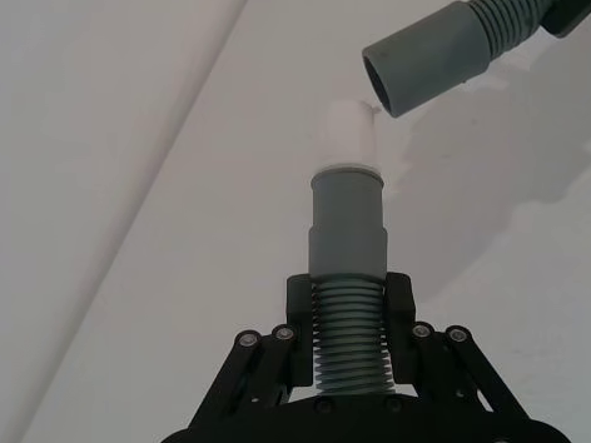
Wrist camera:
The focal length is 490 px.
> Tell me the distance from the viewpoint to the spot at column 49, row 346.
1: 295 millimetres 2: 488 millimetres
1
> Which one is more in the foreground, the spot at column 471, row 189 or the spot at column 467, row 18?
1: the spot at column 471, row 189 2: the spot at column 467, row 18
2
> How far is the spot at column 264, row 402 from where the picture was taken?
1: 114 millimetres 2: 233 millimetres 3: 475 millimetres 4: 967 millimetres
1
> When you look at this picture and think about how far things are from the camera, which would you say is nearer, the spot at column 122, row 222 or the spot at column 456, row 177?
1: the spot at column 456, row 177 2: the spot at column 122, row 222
1
